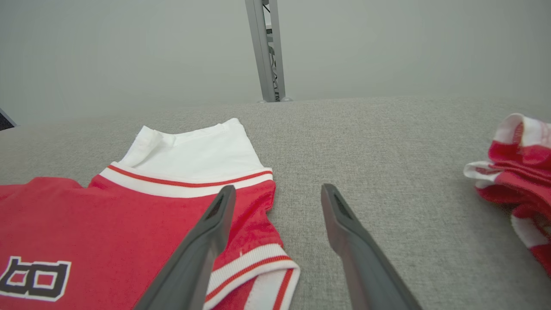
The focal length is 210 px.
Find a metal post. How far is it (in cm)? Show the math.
Location: (266, 51)
Endpoints: (254, 51), (280, 49)
Size in the image = √((280 - 254)² + (51 - 49)²) = 26 px
True size ≈ 6.5 cm
Distance = focal length × true size / size in the image = 210 × 6.5 / 26 = 52.5 cm
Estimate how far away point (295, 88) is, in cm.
58.0
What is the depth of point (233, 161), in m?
0.200
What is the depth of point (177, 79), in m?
0.591
